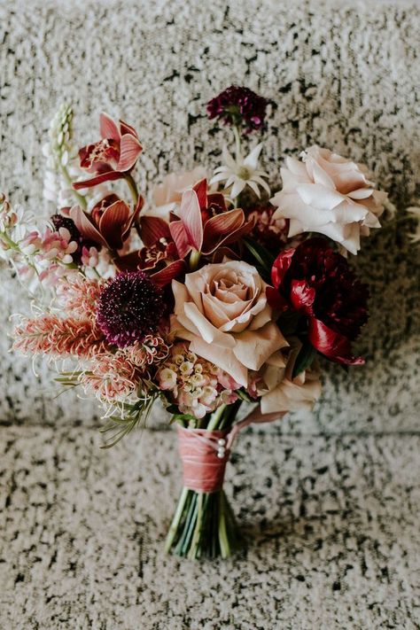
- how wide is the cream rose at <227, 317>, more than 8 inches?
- No
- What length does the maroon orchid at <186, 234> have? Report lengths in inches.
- 4.4 inches
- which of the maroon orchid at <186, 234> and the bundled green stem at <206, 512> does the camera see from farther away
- The bundled green stem
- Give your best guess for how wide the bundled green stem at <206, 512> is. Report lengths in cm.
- 5.6 centimetres
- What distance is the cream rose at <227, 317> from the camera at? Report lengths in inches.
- 30.3 inches
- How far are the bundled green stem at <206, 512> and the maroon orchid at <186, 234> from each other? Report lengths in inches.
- 11.2 inches
